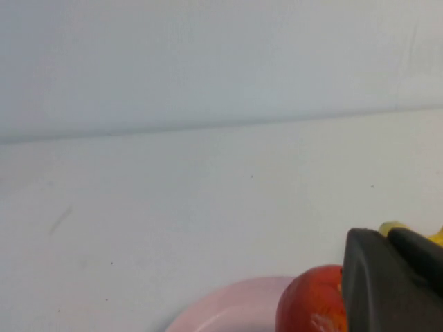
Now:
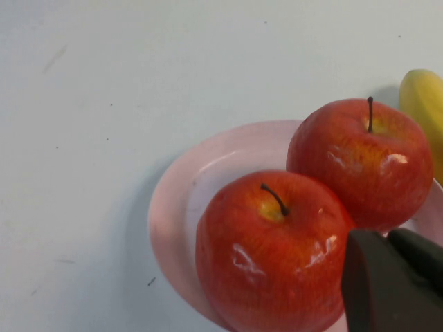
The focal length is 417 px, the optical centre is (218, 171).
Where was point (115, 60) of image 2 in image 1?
[117, 217]
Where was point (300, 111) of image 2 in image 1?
[287, 264]
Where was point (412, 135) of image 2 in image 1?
hidden
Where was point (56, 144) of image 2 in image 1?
[59, 307]
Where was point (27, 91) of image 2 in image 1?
[34, 252]
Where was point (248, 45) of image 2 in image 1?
[237, 198]
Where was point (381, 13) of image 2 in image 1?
[352, 166]
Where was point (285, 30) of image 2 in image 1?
[269, 183]
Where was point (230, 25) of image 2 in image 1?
[220, 180]
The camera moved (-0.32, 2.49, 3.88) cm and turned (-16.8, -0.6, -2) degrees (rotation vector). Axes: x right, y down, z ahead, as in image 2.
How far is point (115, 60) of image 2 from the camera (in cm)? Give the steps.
In image 1: (117, 217)
Lens distortion: small
With the camera's turn undone = (117, 217) rotated by (16.8, 0.6, 2) degrees = (121, 90)
Disparity in y = 90 - 60 = 30 px
Pixels from centre = 90 - 171 = -81 px
Depth = (focal length * move down - pixels from centre * move ahead) / disparity = (417 * 2.49 - (-81) * 3.88) / 30 = (1038.33 - (-314.28)) / 30 = 1352.61 / 30 = 45.1 cm
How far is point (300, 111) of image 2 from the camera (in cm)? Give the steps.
In image 1: (287, 264)
Lens distortion: small
With the camera's turn undone = (287, 264) rotated by (16.8, 0.6, 2) degrees = (289, 143)
Disparity in y = 143 - 111 = 32 px
Pixels from centre = 143 - 171 = -28 px
Depth = (focal length * move down - pixels from centre * move ahead) / disparity = (417 * 2.49 - (-28) * 3.88) / 32 = (1038.33 - (-108.64)) / 32 = 1146.97 / 32 = 35.8 cm
